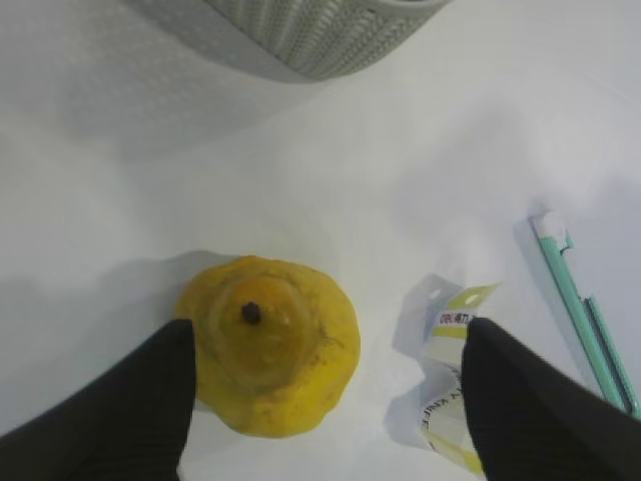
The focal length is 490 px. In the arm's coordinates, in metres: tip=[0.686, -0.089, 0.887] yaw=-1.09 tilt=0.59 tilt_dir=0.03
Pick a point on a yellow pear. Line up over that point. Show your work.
Yellow pear: pixel (276, 328)
Spot straight below the gripper: (298, 342)
Gap right in the picture ≈ -0.007 m
Gap up in the picture ≈ 0.005 m
Picture right, in the arm's axes = (cos(yaw), sin(yaw)) = (cos(-1.09), sin(-1.09)) = (0.462, -0.887)
Picture up, in the arm's axes = (-sin(yaw), cos(yaw)) = (0.887, 0.462)
Move = gap right × picture right + gap up × picture up = -0.007 × (0.462, -0.887) + 0.005 × (0.887, 0.462) = (0.001, 0.009) m
Goal = tip + move = (0.686, -0.089) + (0.001, 0.009) = (0.687, -0.080) m
Length of the move = √(0.001² + 0.009²) = 0.009 m
Lined up to begin with (within 0.02 m)? 0.009 < 0.02, so yes
